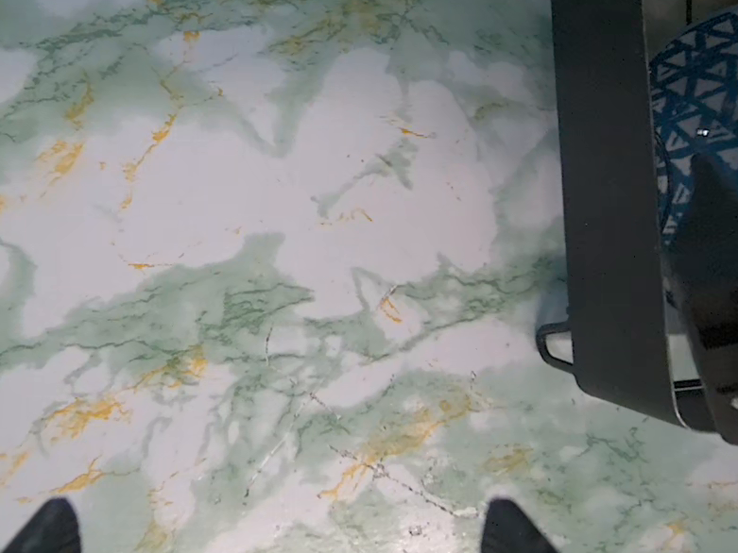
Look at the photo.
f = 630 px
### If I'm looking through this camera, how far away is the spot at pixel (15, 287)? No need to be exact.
about 23 cm

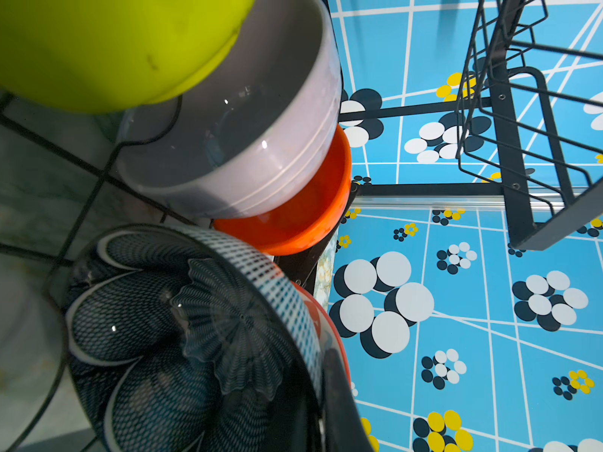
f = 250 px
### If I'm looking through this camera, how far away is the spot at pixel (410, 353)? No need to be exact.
about 50 cm

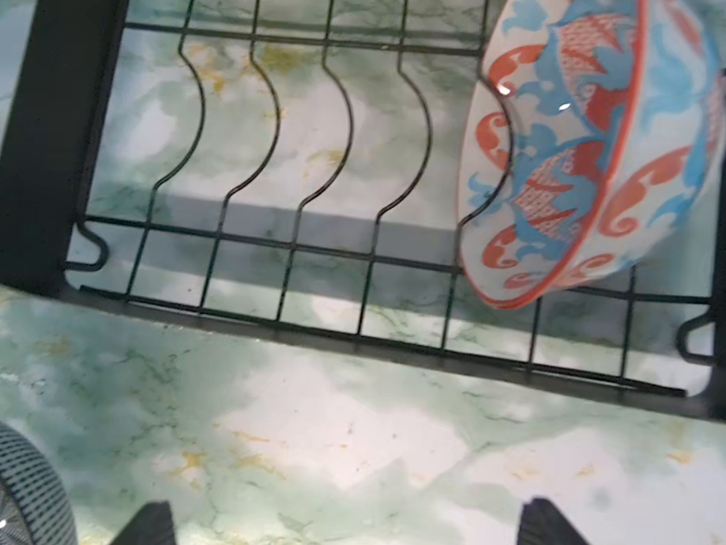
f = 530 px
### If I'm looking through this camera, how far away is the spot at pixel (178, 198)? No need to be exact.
about 26 cm

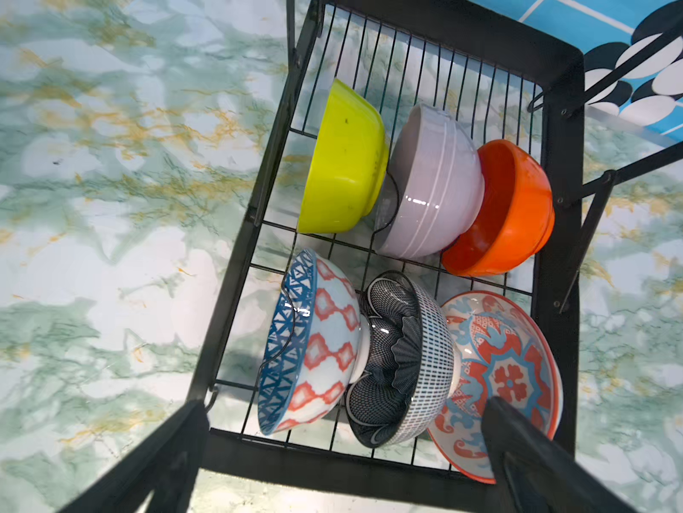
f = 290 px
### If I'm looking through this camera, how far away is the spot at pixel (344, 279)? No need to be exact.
about 20 cm

